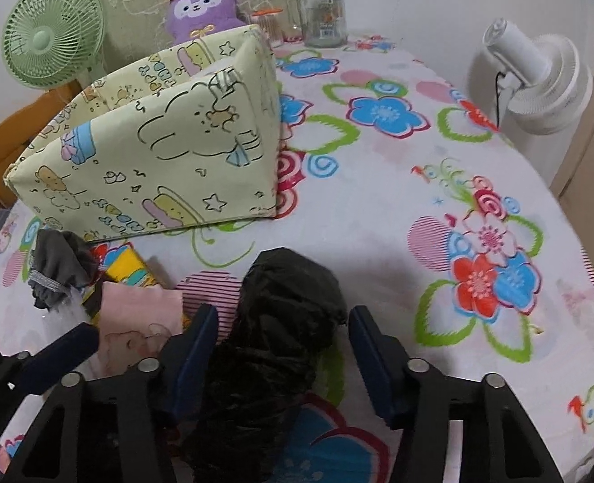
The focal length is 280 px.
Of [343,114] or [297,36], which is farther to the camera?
[297,36]

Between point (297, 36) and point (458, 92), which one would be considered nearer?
point (458, 92)

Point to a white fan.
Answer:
[542, 76]

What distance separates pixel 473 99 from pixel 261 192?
0.785 m

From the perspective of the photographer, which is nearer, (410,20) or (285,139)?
(285,139)

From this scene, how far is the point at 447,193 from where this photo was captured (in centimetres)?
17.2

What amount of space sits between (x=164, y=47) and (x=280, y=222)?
572 mm

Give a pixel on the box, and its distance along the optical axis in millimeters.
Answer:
(159, 144), 120 millimeters

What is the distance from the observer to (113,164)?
4.90 inches

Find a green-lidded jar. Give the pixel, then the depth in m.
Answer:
(321,8), 0.335 m

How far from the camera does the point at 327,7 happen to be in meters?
0.332

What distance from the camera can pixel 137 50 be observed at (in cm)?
43.9

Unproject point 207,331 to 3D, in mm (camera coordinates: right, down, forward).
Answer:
(-34, 34, 98)

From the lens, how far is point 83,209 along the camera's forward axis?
14.9cm

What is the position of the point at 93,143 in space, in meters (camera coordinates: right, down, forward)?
(-0.105, -0.052, 0.109)

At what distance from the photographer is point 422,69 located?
1.014 ft

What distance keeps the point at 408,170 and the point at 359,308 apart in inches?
5.05

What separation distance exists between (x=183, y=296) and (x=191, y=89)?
0.114m

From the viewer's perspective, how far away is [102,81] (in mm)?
200

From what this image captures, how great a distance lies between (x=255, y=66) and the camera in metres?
0.132
